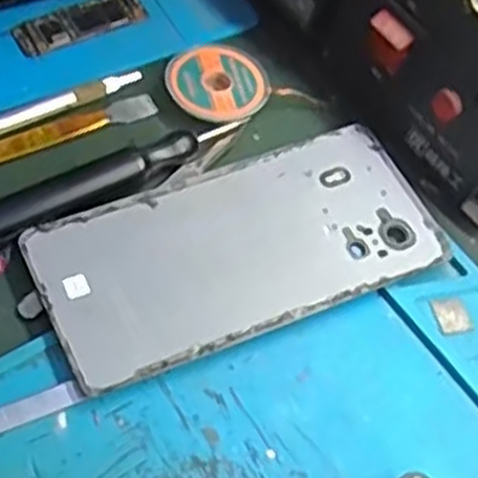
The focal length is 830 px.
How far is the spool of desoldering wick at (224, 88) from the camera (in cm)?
36.7
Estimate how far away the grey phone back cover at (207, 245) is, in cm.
32.9
